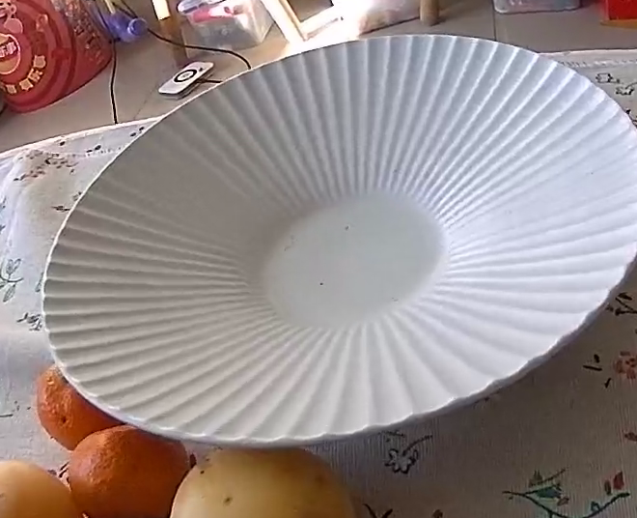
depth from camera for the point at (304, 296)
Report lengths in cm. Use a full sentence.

The point at (304, 296) sits 25.5 cm from the camera.

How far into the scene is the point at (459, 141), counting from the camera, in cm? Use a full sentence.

From where the picture was taken, the point at (459, 141) is about 27.4 cm away.

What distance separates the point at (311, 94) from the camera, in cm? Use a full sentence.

Looking through the camera, the point at (311, 94) is about 31.1 cm away.

